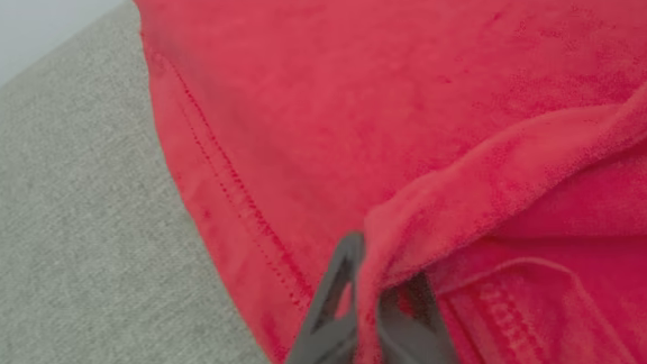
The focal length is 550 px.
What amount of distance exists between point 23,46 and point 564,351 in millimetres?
432

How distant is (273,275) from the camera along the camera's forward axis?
0.471ft

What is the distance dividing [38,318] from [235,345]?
69 millimetres

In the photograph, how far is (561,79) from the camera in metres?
0.149

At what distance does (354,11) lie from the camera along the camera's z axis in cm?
19.6

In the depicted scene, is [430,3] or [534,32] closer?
[534,32]

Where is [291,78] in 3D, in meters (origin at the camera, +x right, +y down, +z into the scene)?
(-0.010, -0.033, 0.178)

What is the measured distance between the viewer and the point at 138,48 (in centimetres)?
24.5

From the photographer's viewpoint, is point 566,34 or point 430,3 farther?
point 430,3

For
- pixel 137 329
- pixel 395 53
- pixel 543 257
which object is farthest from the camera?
pixel 395 53

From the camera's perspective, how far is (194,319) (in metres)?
0.146

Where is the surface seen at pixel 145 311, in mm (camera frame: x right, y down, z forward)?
(-49, 36, 153)

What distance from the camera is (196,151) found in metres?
0.182

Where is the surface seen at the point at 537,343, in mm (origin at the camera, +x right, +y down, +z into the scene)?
(44, 33, 106)

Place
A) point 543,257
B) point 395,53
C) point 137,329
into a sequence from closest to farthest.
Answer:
1. point 543,257
2. point 137,329
3. point 395,53

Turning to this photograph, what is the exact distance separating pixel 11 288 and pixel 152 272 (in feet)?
0.178

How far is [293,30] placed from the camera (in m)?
0.196

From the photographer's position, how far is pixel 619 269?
0.368ft

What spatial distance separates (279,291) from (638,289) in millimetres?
85

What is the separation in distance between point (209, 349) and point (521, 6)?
0.139m

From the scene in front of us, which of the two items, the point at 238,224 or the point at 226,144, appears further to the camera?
the point at 226,144

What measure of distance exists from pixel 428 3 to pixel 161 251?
11.9cm

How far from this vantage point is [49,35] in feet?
1.384
